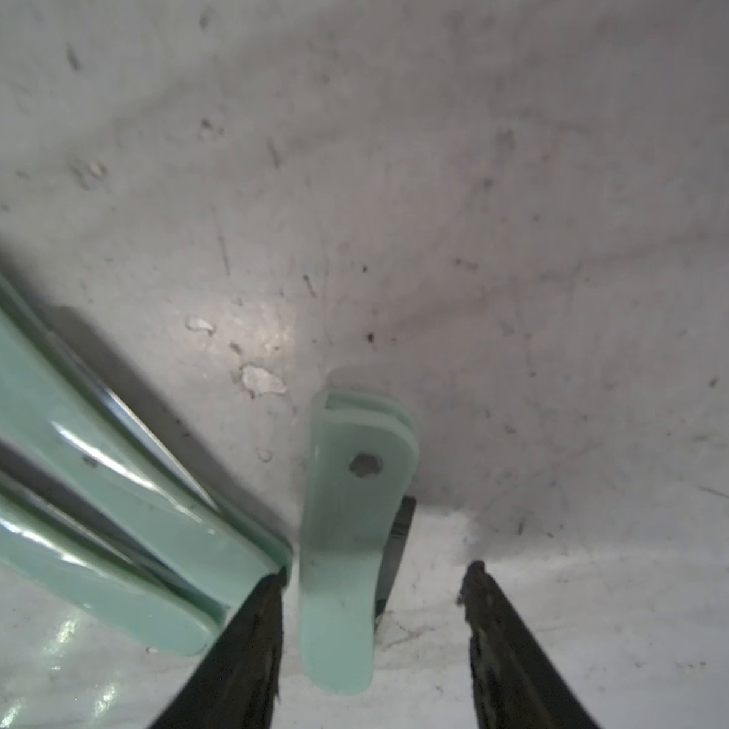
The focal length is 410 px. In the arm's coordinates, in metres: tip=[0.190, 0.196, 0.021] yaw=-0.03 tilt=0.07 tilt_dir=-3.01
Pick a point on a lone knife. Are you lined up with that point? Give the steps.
Lone knife: at (351, 542)
Where the gripper would land: (381, 586)
Gap right in the picture: about -0.007 m
Gap up in the picture: about 0.015 m
Picture right, in the arm's axes = (cos(yaw), sin(yaw)) = (cos(-0.03), sin(-0.03)) = (1.000, -0.030)
Picture up, in the arm's axes = (-sin(yaw), cos(yaw)) = (0.030, 1.000)
Move = gap right * picture right + gap up * picture up = -0.007 * (1.000, -0.030) + 0.015 * (0.030, 1.000) = (-0.007, 0.015) m
Goal = tip + move = (0.190, 0.196) + (-0.007, 0.015) = (0.183, 0.211) m
Length of the move = sqrt((-0.007)^2 + 0.015^2) = 0.017 m
Lined up (within 0.02 m)? 0.017 < 0.02, so yes
